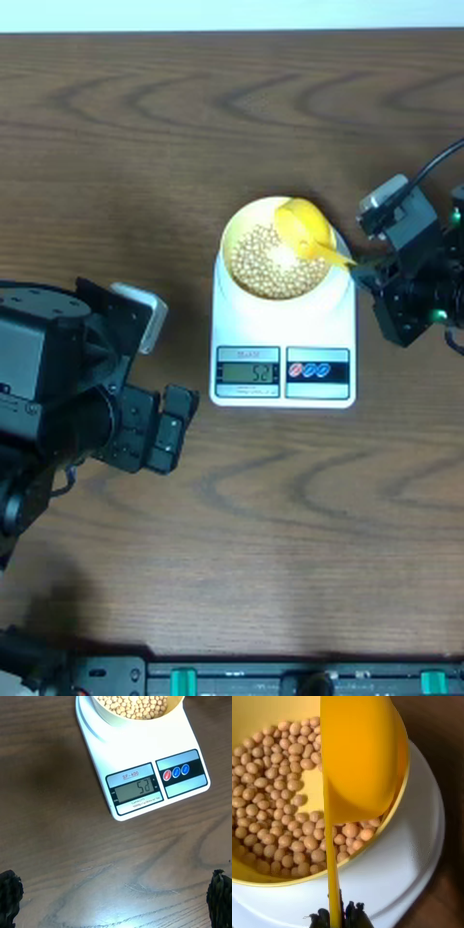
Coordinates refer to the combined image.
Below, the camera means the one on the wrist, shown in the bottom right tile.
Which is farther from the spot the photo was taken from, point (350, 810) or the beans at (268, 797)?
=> the beans at (268, 797)
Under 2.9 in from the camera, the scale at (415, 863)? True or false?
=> false
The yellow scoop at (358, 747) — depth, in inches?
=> 5.0 in
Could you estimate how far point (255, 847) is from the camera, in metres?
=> 0.169 m
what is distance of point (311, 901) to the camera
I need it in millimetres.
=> 174 mm
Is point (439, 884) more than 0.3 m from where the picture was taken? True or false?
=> false
